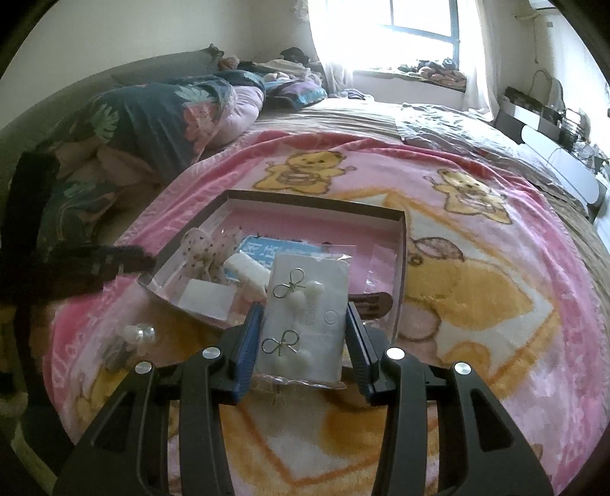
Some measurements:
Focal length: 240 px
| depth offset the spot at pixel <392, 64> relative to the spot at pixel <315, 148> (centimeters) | 134.9 |
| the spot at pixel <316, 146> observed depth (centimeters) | 59.8 |
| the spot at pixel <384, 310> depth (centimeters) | 21.6 |
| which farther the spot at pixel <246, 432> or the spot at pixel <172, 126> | spot at pixel <172, 126> |
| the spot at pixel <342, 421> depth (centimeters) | 15.9 |
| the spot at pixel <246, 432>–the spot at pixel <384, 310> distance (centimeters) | 17.4 |
